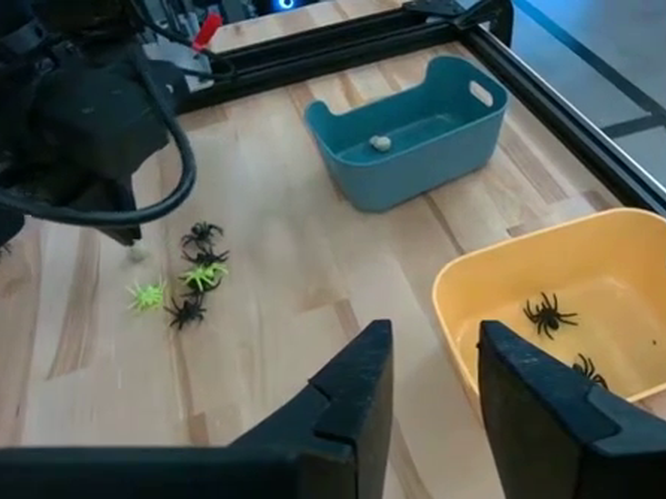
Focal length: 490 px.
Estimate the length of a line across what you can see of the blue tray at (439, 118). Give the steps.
Actual size ~ 15.9 cm
Edges: (327, 165), (504, 88)
Size in pixels = sqrt((504 - 327)**2 + (165 - 88)**2) = 193 px
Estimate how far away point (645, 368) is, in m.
0.29
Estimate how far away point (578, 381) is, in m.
0.08
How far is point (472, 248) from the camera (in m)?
0.36
